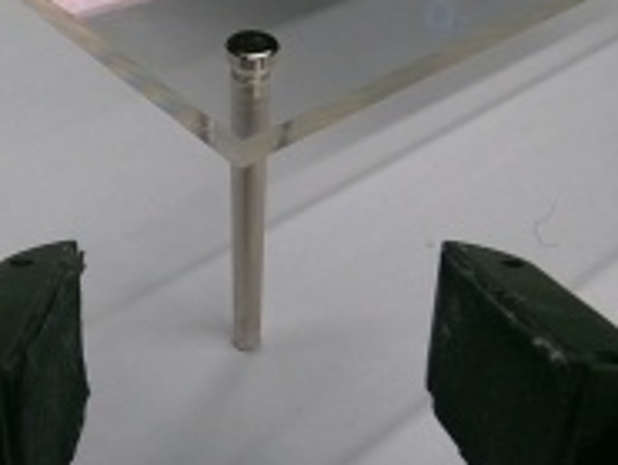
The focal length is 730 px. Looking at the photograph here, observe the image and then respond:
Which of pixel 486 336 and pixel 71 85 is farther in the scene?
pixel 71 85

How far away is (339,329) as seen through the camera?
164 mm

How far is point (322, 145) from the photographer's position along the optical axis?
20.1cm

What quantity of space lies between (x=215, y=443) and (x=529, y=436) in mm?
73

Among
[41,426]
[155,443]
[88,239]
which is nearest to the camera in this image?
[41,426]

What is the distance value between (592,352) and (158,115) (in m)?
0.142

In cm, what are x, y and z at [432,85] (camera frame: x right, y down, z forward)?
(3.6, -4.3, 22.7)

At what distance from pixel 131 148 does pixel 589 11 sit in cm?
17.5

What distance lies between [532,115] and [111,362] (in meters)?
0.148

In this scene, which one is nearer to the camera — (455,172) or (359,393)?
(359,393)

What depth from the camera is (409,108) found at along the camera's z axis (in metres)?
0.218

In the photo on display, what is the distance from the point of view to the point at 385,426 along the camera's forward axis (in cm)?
15.1

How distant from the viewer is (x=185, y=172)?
0.184 meters

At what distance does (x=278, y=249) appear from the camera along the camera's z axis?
175 millimetres

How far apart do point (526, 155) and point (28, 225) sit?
0.452ft

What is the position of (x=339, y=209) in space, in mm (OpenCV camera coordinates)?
(7, -6, 188)

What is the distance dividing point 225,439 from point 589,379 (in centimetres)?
8.3

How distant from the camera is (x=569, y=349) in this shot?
8.0cm

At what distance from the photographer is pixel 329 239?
18.1cm

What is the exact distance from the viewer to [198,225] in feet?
0.572

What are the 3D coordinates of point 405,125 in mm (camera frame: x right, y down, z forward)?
(26, -30, 214)

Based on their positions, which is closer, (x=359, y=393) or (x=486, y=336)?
(x=486, y=336)

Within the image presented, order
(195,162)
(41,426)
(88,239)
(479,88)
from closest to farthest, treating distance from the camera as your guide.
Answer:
(41,426), (88,239), (195,162), (479,88)
